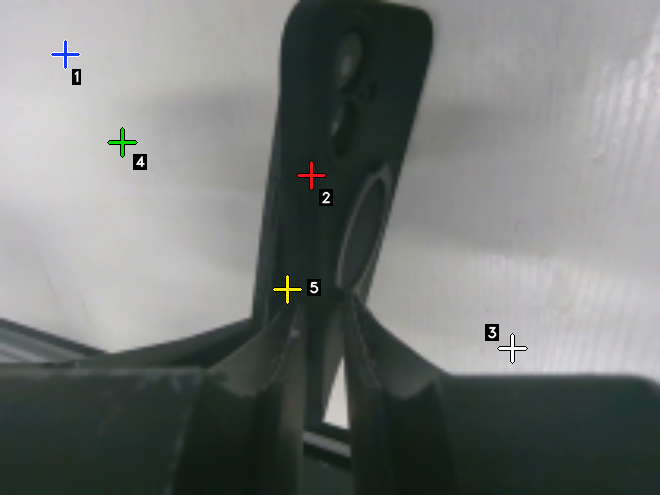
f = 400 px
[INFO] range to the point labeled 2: 0.114 m
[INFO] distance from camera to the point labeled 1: 0.226 m
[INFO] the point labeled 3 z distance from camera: 0.180 m
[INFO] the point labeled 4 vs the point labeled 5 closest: The point labeled 5
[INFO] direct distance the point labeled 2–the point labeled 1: 0.204 m
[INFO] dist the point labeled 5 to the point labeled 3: 0.111 m
